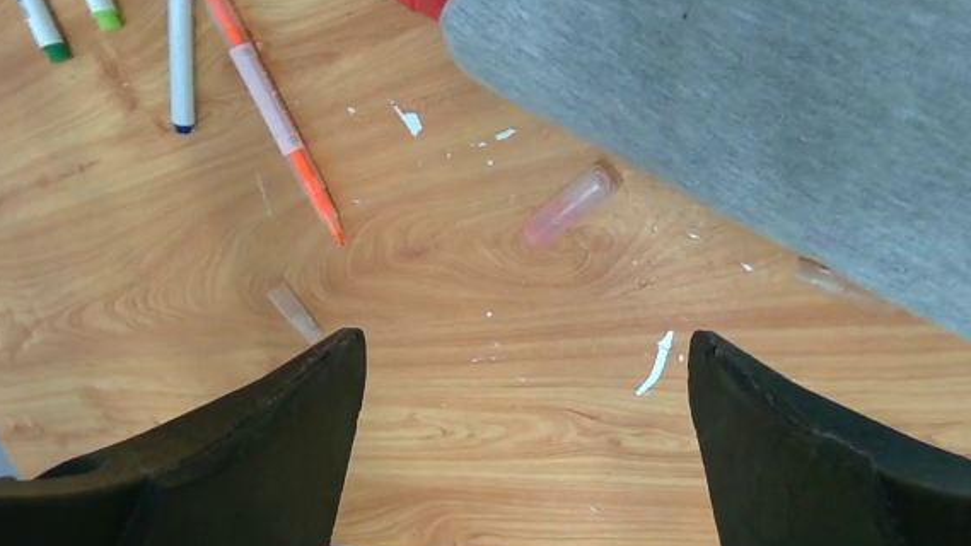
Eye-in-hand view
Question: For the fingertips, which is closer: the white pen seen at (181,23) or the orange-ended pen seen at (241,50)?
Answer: The orange-ended pen

